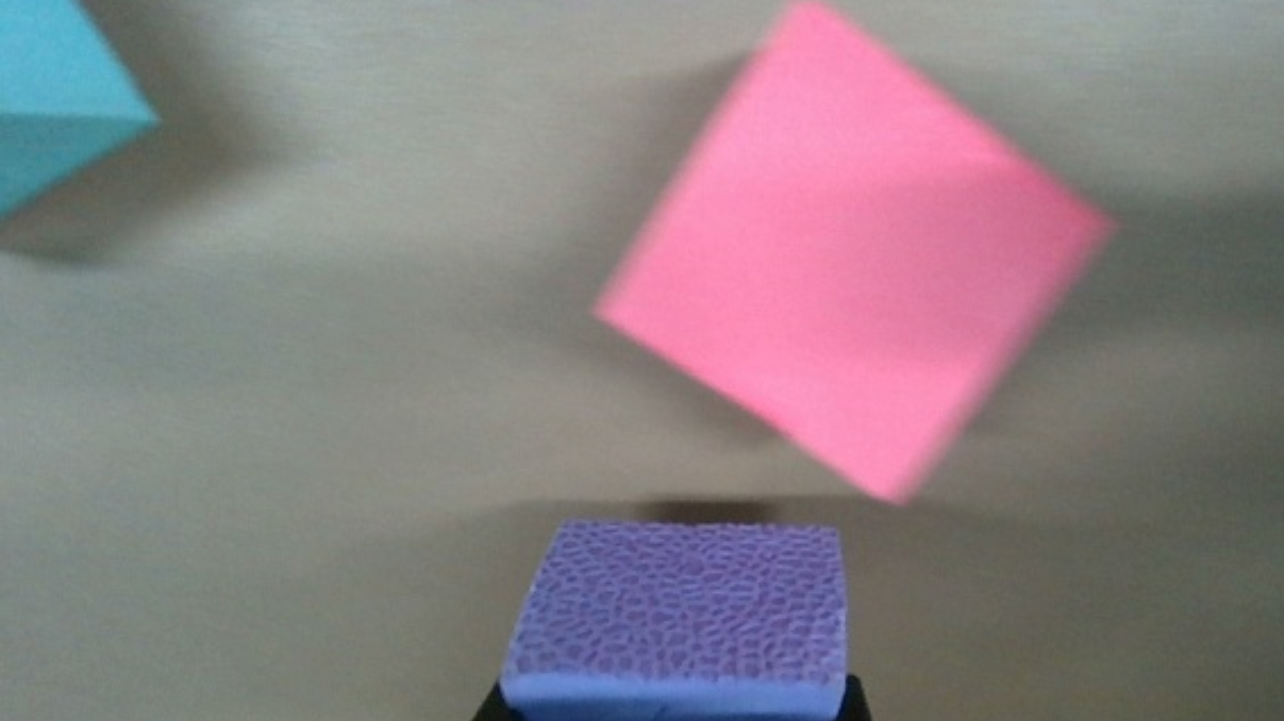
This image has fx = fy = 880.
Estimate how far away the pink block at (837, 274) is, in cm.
14.0
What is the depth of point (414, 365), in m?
0.209
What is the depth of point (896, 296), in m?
0.145
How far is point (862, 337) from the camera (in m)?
0.147
